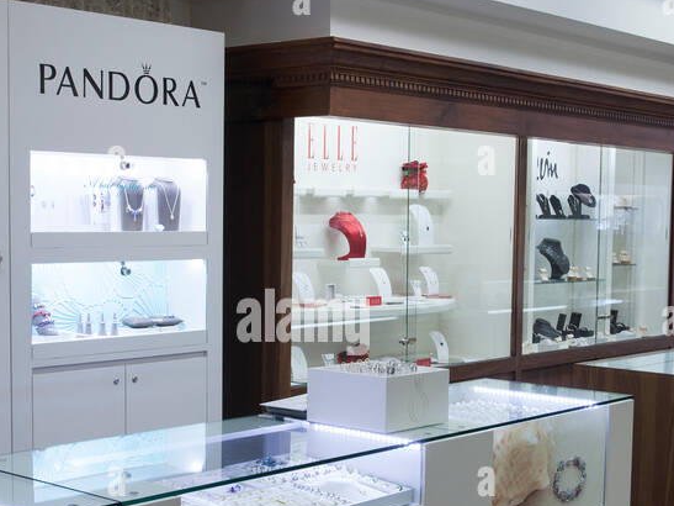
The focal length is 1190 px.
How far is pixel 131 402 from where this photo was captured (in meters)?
4.87

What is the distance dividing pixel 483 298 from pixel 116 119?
2.48 meters

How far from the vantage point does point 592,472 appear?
4025 millimetres

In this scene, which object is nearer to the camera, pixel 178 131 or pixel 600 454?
pixel 600 454

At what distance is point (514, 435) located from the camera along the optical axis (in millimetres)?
3679

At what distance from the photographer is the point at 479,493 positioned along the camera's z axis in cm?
349

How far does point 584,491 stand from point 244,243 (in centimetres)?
230

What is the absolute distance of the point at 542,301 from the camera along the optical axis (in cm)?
693

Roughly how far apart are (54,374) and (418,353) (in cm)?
219

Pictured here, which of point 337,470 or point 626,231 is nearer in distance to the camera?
point 337,470

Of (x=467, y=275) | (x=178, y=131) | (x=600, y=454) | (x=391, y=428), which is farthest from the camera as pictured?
(x=467, y=275)

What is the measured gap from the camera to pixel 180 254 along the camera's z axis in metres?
5.05

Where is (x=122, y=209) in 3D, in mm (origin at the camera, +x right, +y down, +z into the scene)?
(-884, -177, 4926)

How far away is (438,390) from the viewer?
11.5 feet

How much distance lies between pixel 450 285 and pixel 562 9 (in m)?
1.47

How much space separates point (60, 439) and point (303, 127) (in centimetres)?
183

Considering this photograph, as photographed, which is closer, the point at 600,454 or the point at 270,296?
the point at 600,454

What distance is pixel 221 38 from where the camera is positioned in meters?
5.19

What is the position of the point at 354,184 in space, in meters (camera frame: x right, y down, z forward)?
(0.08, -0.32, 5.79)

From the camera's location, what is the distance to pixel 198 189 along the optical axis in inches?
204

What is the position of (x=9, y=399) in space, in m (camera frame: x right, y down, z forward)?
(-1.24, 0.55, 4.43)

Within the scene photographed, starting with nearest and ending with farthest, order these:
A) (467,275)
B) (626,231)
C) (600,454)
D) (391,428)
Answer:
(391,428) → (600,454) → (467,275) → (626,231)

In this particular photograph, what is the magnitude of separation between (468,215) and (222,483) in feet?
12.3
